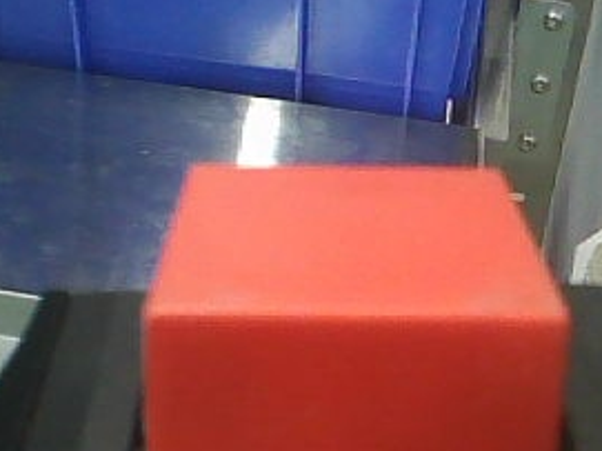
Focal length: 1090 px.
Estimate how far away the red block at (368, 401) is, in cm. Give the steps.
Real size ≈ 3.2 cm
Edge pixels: (145, 401), (558, 401)
Size in the image = 558 - 145 = 413 px
Distance = focal length × real size / size in the image = 1090 × 3.2 / 413 = 8.4 cm
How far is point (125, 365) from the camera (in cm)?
9.7
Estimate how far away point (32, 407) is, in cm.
9.1
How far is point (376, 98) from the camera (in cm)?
65.4
